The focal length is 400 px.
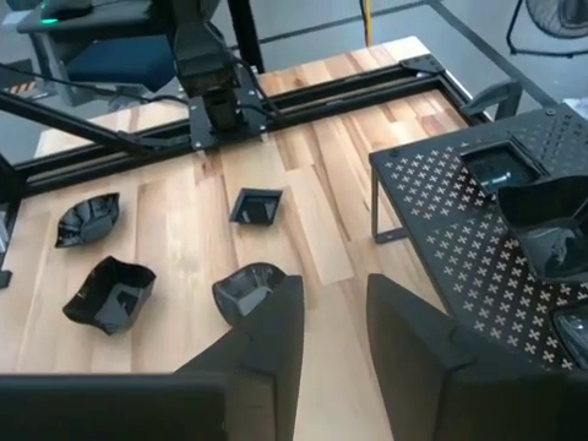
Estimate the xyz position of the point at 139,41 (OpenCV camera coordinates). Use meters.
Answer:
(-0.599, -0.695, 1.541)

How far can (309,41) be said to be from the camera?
2.508m

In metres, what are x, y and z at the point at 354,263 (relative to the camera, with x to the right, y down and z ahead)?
(0.074, 0.053, 0.482)

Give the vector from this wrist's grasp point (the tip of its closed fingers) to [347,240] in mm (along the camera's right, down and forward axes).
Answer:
(56, 7, 397)

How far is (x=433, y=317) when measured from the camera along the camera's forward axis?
0.078 metres

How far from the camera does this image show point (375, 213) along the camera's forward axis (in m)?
0.461

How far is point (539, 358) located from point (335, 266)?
0.836 ft

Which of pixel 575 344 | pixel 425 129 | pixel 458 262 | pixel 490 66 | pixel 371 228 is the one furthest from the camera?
pixel 490 66

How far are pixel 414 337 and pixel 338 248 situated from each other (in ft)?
1.413

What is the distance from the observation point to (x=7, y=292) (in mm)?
532

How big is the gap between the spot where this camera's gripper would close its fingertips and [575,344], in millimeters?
221

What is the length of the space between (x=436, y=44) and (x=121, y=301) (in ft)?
7.821

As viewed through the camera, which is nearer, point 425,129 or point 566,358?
point 566,358

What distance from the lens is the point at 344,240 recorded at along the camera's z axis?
506 mm

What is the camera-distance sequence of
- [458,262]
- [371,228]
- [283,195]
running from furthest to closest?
[283,195] → [371,228] → [458,262]

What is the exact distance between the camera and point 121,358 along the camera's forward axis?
44.7 centimetres

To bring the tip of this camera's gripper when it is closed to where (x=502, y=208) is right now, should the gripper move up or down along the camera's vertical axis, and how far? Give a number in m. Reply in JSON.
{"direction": "up", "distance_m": 0.028}

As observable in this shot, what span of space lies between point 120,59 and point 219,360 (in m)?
1.666

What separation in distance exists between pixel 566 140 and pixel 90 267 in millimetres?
581

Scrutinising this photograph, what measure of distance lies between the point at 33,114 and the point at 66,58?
45.85 inches

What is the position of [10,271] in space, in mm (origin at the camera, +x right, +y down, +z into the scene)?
(-393, 71, 551)

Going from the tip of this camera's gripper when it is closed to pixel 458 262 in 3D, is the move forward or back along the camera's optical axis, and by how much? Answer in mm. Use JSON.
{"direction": "forward", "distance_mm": 203}

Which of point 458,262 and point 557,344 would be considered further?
point 458,262

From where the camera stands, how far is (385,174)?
0.384 metres

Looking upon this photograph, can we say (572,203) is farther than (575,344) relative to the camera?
Yes

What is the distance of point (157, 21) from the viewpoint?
90.6cm

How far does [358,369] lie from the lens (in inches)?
15.86
